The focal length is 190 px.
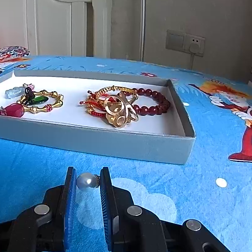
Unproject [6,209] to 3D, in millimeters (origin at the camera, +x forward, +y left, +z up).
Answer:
(113, 87, -64)

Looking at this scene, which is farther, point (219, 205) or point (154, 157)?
point (154, 157)

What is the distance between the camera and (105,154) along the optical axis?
0.588 feet

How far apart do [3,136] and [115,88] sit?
178mm

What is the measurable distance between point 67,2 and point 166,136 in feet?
3.023

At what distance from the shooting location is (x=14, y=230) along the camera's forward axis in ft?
0.177

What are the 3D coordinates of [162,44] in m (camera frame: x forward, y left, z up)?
(0.801, -0.178, 0.363)

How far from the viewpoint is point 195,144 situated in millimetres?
214

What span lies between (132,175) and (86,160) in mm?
44

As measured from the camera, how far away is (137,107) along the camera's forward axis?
0.250m

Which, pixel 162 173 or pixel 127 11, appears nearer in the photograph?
pixel 162 173

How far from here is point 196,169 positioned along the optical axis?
17.8 centimetres

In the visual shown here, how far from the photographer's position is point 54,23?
84.9 cm

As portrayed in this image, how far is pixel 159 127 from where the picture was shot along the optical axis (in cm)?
23.3

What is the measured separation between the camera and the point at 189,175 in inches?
6.72

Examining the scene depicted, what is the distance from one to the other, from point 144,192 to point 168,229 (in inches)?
3.01

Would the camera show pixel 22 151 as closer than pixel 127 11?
Yes
